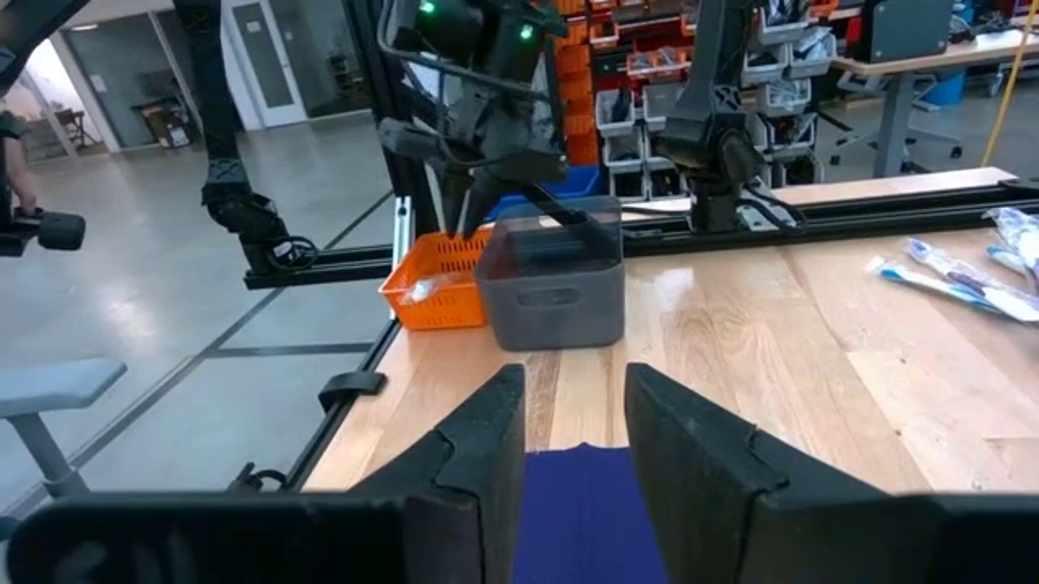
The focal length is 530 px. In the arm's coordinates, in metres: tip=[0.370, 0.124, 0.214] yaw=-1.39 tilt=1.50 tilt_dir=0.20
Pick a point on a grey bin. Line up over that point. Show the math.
Grey bin: pixel (549, 281)
Going straight down, the gripper lands: below the image
Error right in the image ≈ -0.010 m
Error up in the image ≈ 0.322 m
Image right, in the arm's axes = (cos(yaw), sin(yaw)) = (cos(-1.39), sin(-1.39)) = (0.180, -0.984)
Image up, in the arm's axes = (-sin(yaw), cos(yaw)) = (0.984, 0.180)
Move = error right × image right + error up × image up = -0.010 × (0.180, -0.984) + 0.322 × (0.984, 0.180) = (0.315, 0.068) m
Goal = tip + move = (0.370, 0.124) + (0.315, 0.068) = (0.685, 0.192) m
Distance to move = √(0.315² + 0.068²) = 0.322 m
Lined up already (within 0.02 m)? 0.322 ≥ 0.02, so no
